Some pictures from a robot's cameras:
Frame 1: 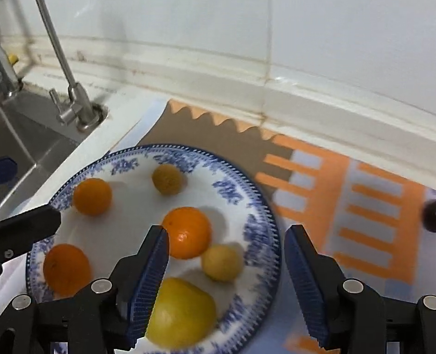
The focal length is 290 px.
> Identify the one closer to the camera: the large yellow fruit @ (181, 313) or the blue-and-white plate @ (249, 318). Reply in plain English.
The large yellow fruit is closest.
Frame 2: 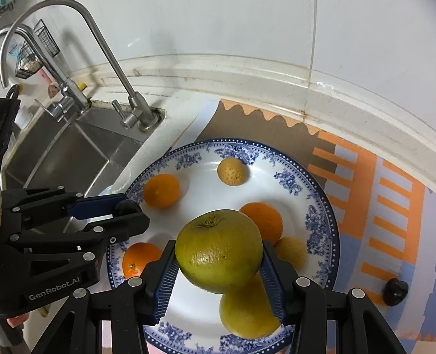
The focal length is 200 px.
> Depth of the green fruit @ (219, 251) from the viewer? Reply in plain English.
I'd say 9.1 cm.
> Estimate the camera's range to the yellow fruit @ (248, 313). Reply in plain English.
Somewhere near 9.7 cm.
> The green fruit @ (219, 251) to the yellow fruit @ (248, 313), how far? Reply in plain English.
About 4.9 cm apart.
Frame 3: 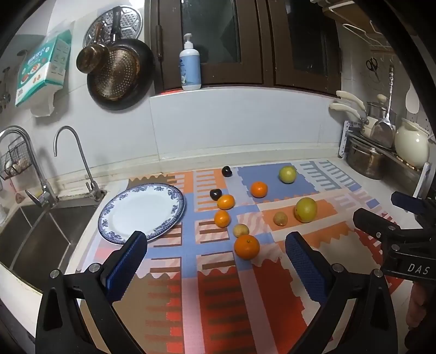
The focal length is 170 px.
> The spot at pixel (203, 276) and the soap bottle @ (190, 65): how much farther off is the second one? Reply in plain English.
Close to 15.4 cm.
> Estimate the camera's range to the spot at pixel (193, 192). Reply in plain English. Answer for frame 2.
Looks like 19.3 cm.
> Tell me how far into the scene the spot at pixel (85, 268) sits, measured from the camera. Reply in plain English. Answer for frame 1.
Roughly 19.5 cm from the viewpoint.
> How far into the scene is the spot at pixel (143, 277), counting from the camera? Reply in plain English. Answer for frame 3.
Roughly 22.0 cm from the viewpoint.
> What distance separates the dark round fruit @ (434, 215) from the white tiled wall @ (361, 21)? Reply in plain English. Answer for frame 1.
Looks like 17.9 cm.
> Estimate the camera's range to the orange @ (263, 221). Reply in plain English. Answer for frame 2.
Close to 13.7 cm.
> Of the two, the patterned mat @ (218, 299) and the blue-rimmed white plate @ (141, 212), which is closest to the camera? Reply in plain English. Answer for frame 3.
The patterned mat sits closer.
